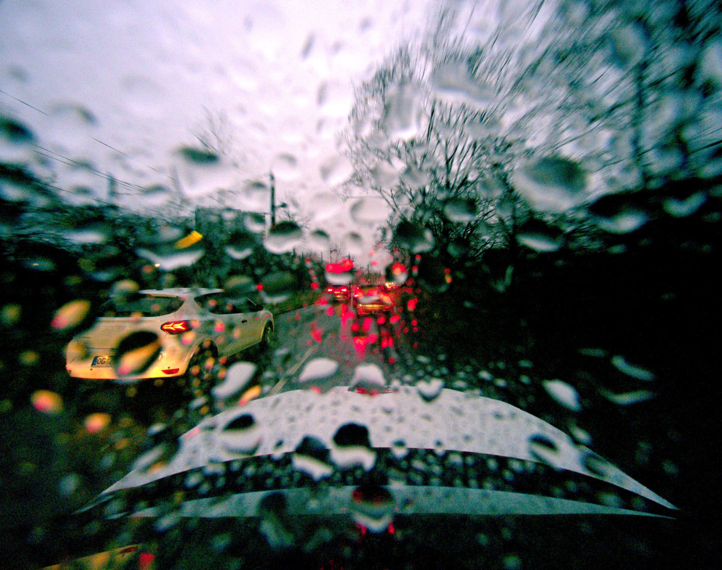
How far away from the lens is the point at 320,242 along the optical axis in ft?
103

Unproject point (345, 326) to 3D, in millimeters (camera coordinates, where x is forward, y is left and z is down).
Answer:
(11171, 843, 1757)

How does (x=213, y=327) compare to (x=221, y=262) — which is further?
(x=221, y=262)

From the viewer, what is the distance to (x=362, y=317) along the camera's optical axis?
11.2 metres

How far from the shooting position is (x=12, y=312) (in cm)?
1735

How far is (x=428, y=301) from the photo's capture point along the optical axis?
49.1ft

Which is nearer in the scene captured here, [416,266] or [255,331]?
[255,331]

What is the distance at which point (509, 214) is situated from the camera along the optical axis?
12.6 metres

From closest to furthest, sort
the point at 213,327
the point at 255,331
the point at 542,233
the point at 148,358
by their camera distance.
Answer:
1. the point at 148,358
2. the point at 213,327
3. the point at 255,331
4. the point at 542,233

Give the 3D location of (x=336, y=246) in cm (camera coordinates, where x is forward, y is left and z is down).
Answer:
(4130, 447, -554)

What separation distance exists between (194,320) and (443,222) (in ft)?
42.7

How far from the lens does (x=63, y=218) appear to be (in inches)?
862

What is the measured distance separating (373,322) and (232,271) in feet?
176

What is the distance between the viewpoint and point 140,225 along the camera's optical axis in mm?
31236

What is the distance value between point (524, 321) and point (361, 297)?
6.31 m

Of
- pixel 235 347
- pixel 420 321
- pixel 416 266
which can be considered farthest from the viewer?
pixel 416 266

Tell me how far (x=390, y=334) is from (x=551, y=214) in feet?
39.9

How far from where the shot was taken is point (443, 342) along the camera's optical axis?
6.96 meters

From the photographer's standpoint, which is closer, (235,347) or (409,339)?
(235,347)

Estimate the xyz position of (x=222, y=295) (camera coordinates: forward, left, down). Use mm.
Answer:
(5031, 2666, 229)

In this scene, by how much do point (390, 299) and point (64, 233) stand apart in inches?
1160

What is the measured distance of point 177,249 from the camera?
21603 millimetres

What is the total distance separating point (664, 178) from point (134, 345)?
24.7 feet
